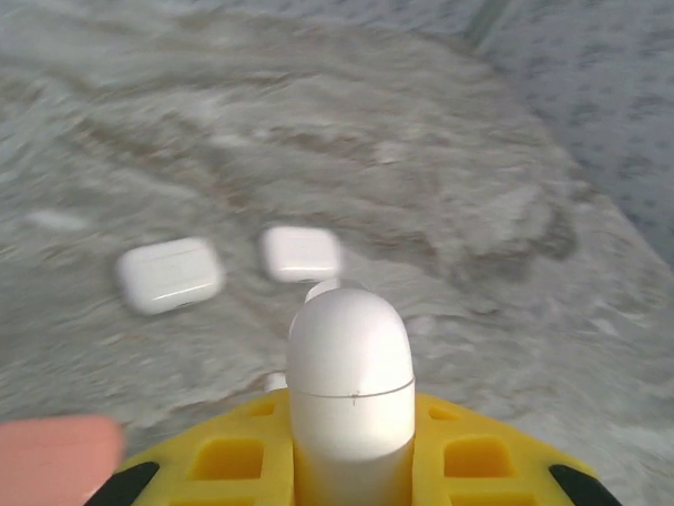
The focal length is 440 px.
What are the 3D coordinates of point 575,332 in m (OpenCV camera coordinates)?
(0.239, 0.079, 0.427)

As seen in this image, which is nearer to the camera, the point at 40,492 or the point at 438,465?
the point at 438,465

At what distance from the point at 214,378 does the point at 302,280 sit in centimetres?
9.3

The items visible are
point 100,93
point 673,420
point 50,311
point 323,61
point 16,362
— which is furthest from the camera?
point 323,61

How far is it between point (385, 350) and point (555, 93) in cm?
79.5

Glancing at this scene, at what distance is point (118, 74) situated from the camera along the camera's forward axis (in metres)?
0.374

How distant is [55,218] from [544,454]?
0.308 meters

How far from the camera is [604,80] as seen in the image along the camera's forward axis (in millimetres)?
658

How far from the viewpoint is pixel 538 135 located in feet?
2.128

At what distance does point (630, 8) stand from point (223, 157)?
63.3 cm

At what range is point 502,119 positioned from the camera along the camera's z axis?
632 millimetres

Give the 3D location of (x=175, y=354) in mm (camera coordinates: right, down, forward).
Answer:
(-97, 61, 263)

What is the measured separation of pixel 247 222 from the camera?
341mm

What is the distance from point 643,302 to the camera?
509 millimetres

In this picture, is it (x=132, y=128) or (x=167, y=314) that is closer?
(x=167, y=314)

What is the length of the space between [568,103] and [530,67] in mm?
95

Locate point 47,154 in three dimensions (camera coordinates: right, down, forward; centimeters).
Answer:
(-20.2, -6.8, 30.4)

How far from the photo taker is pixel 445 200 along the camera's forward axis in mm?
462

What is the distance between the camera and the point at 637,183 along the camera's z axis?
2.143 feet

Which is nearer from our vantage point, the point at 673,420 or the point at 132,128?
the point at 132,128

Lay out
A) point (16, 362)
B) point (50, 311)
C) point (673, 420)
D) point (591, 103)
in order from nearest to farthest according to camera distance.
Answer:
point (16, 362), point (50, 311), point (673, 420), point (591, 103)

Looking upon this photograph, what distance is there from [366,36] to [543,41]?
12.93 inches

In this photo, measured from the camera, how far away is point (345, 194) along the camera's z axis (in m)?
0.403
